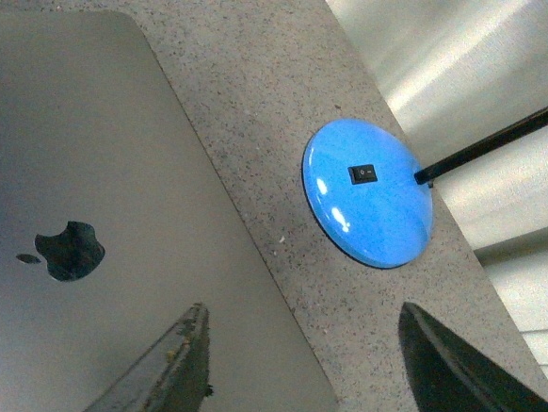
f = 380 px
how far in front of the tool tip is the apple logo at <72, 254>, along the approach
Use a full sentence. Moving straight along its axis, the tool tip reaches the level of the apple logo at <72, 254> after 87 millimetres.
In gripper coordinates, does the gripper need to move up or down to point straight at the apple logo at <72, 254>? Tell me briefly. Move the gripper down.
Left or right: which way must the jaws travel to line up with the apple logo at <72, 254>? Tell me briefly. The apple logo at <72, 254> lies to the gripper's left.
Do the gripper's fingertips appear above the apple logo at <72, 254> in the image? No.
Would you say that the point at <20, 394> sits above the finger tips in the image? No.
